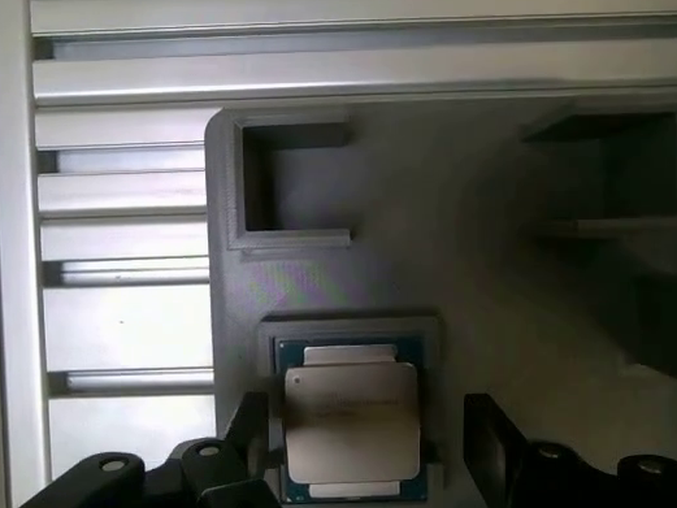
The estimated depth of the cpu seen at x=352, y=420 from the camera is 15.9cm.
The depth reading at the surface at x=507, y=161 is 17.1cm.
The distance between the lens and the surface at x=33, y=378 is 17.9cm.
